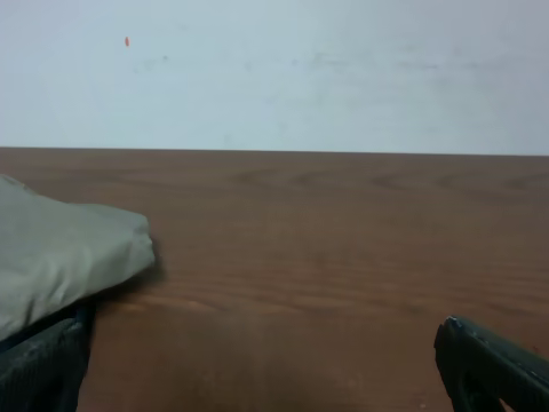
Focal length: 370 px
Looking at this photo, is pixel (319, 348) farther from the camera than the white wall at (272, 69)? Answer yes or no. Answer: No
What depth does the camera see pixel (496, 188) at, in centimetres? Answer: 52.7 centimetres
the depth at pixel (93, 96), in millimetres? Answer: 567 millimetres
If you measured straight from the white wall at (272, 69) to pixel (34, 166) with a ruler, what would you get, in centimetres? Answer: 38.6 centimetres
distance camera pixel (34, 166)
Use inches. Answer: 21.5 inches
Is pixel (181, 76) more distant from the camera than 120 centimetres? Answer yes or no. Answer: No
